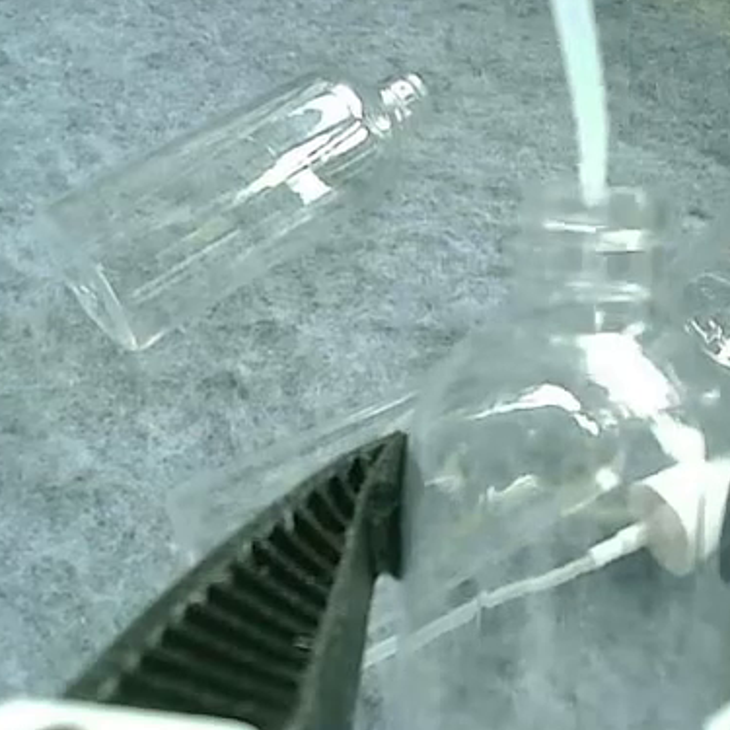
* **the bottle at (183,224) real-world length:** 117 mm
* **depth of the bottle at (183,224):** 253 mm
